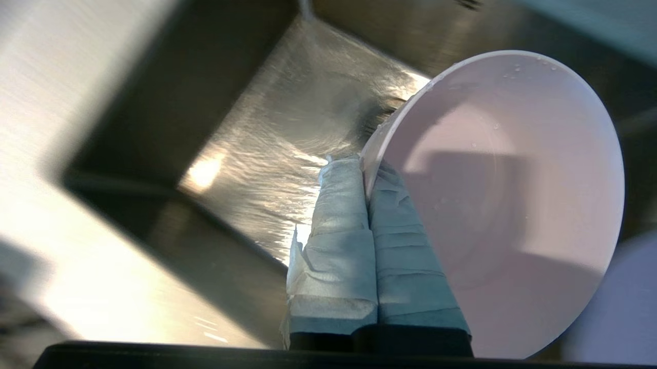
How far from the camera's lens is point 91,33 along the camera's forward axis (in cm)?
38.3

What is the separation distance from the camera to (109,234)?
0.338 m

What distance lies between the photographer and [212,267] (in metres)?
0.378

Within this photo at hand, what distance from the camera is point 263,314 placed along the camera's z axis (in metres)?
0.351

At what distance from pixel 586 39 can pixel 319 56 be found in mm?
354

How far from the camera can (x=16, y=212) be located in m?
0.358

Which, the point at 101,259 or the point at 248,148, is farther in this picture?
the point at 248,148

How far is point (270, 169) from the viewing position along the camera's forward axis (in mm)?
529

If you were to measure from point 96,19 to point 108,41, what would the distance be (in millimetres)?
35

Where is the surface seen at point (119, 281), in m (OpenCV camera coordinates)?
(-0.211, 0.096, 0.328)

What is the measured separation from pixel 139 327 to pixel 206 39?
0.331 metres

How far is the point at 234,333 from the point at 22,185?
29.2 centimetres

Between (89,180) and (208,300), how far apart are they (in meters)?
0.196

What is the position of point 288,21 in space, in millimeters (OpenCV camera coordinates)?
(-67, -258, 522)

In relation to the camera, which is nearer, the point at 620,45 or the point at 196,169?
the point at 620,45

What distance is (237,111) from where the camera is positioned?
1.717ft

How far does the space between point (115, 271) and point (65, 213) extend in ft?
0.293

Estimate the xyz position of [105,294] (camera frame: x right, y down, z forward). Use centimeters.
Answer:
(-22.5, 10.9, 32.8)

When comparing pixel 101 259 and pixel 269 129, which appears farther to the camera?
pixel 269 129

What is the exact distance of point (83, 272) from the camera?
0.334m

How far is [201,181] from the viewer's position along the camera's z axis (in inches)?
20.42
